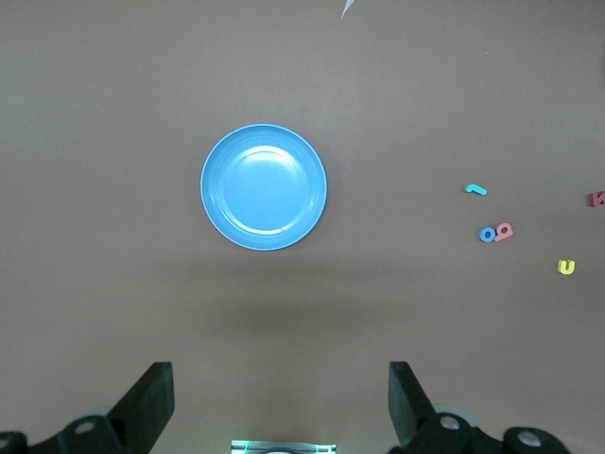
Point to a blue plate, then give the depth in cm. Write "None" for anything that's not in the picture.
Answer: <264, 187>, 59.1 cm
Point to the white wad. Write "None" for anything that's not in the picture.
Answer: None
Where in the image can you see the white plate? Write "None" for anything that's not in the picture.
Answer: None
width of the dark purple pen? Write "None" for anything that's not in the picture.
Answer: None
